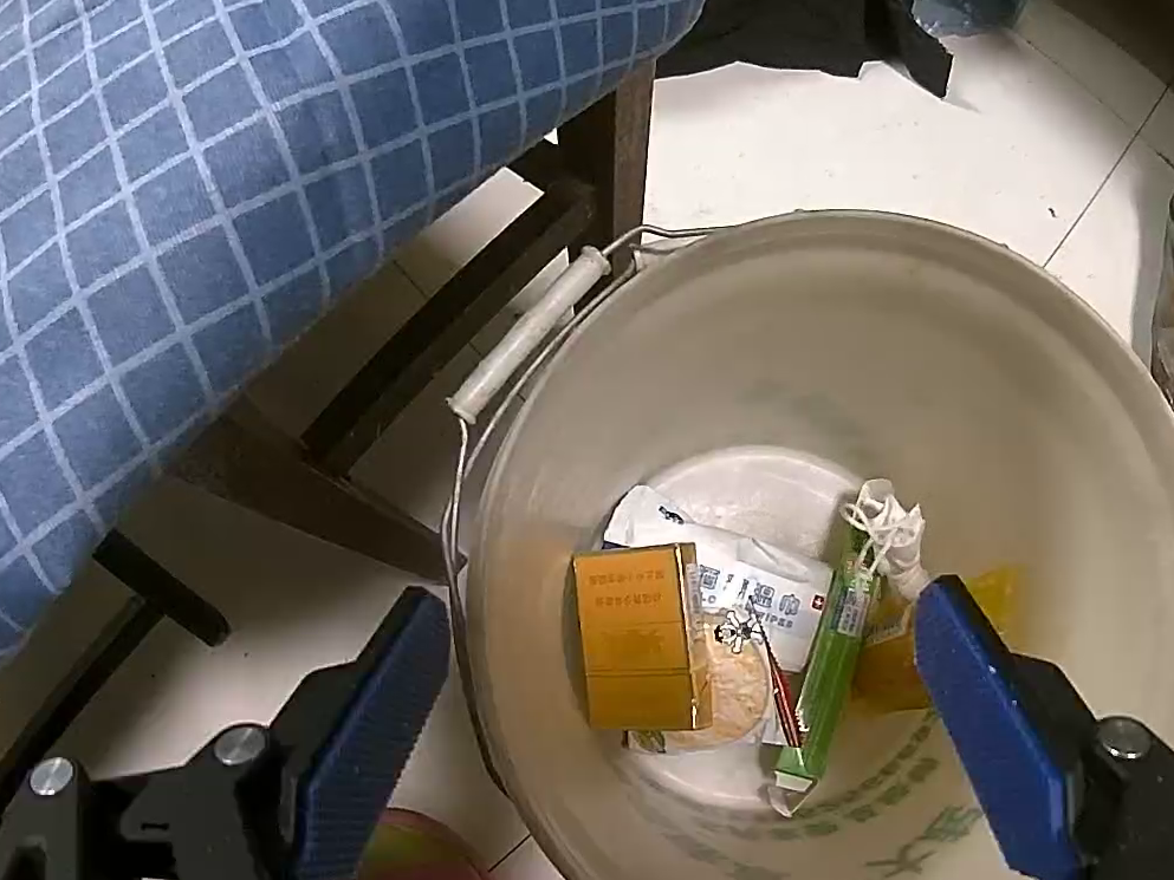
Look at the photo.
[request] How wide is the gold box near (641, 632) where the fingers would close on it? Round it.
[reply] approximately 6 centimetres
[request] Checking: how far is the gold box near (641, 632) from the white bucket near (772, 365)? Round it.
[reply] approximately 14 centimetres
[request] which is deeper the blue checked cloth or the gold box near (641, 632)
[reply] the gold box
